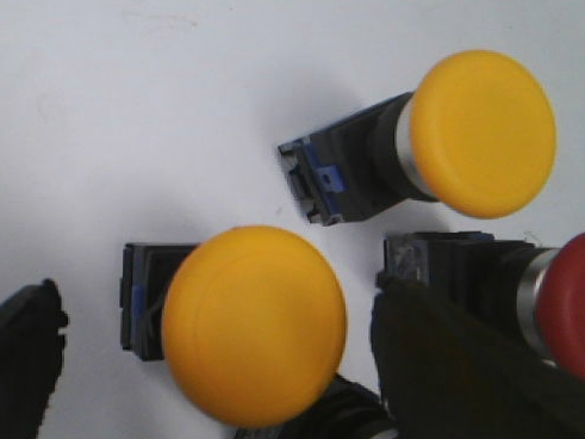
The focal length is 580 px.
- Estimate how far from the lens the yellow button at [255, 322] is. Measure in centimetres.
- 11.3 centimetres
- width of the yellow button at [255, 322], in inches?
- 1.5 inches
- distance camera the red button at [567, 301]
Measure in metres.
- 0.136 metres
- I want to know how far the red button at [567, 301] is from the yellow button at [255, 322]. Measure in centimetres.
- 7.7 centimetres
